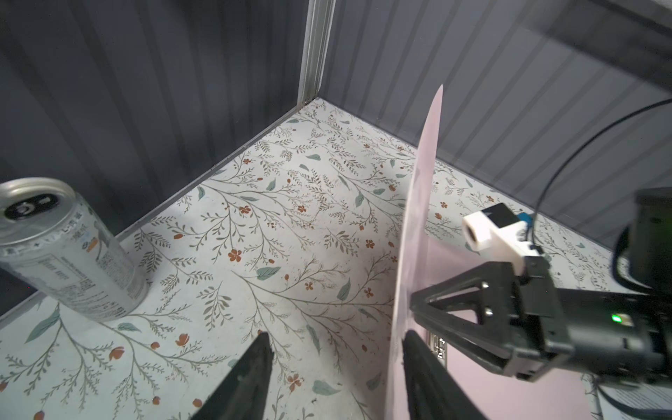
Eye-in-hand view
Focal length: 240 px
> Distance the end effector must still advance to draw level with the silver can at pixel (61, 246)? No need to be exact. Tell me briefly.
Roughly 77 millimetres.
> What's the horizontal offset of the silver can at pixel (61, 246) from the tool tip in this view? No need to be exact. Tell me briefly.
190 millimetres left.
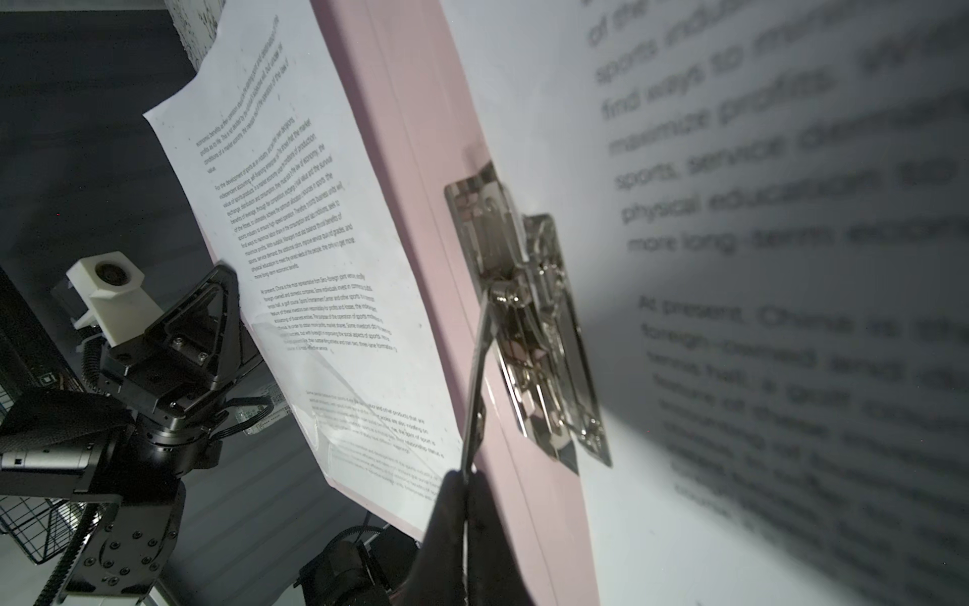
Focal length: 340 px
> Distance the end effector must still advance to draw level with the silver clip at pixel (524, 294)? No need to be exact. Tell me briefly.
Roughly 21 millimetres.
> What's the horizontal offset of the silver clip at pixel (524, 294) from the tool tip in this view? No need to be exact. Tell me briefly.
17 millimetres right.
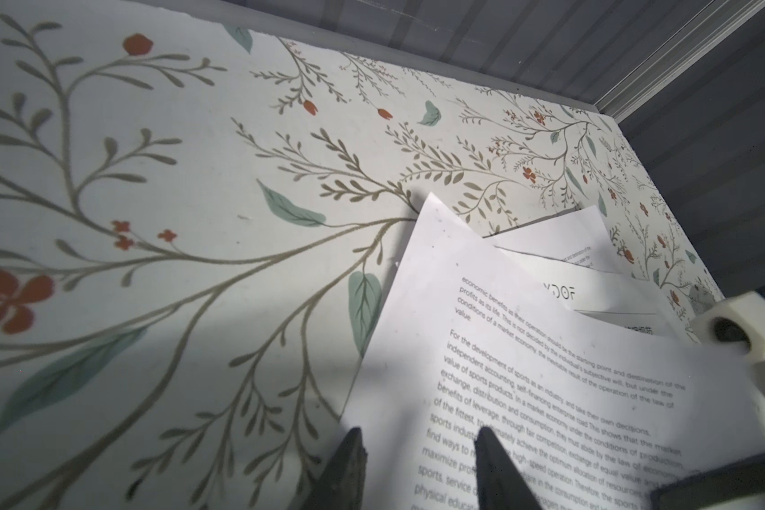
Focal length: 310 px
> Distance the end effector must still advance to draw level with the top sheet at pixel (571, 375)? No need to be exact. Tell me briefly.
Roughly 63 millimetres.
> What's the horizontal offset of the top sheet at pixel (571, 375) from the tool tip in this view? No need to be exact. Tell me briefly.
85 millimetres right.
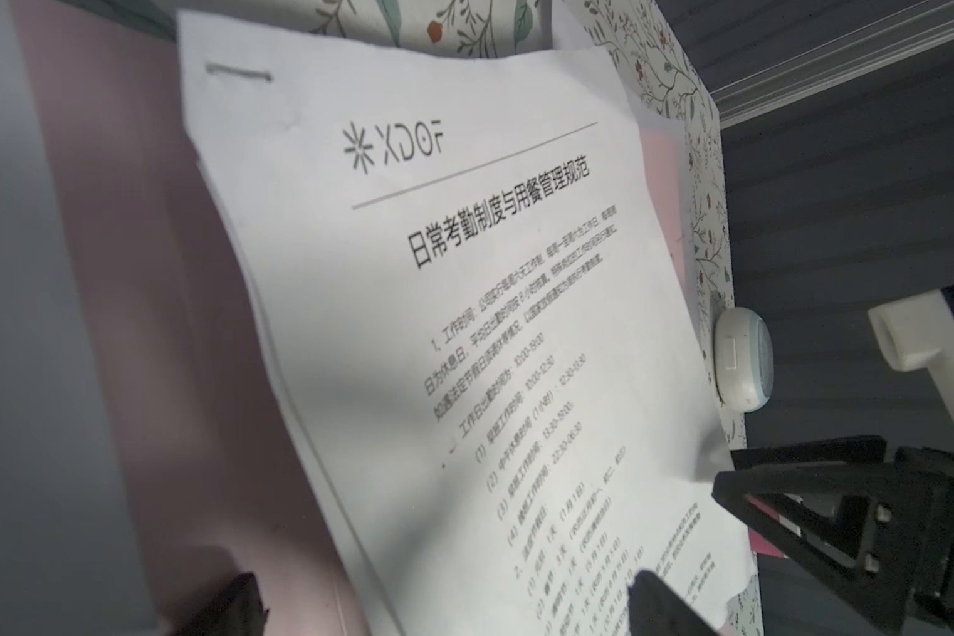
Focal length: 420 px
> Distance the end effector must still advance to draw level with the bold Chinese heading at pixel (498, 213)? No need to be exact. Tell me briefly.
Roughly 91 millimetres.
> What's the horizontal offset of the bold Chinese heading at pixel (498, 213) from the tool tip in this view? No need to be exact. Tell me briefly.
21 millimetres right.
